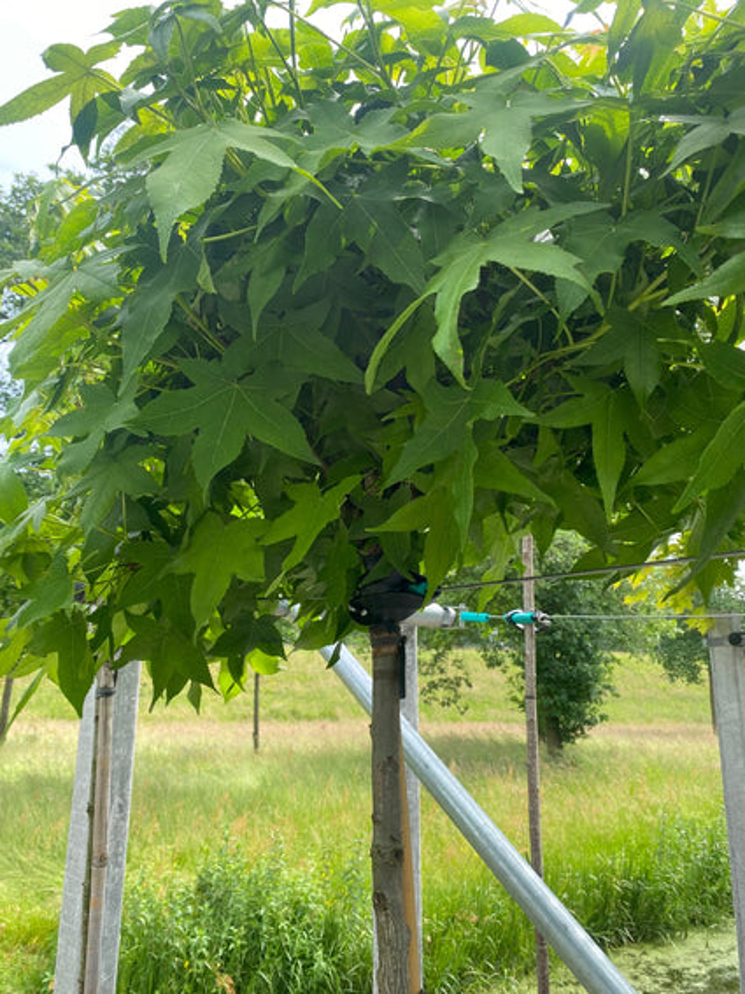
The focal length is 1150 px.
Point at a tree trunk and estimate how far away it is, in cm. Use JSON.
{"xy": [388, 816], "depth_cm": 258.6}
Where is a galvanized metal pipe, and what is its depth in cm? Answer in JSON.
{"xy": [496, 849], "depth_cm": 307.6}
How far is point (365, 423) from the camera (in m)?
2.408
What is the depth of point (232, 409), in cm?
230.4
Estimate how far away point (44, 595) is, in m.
2.456
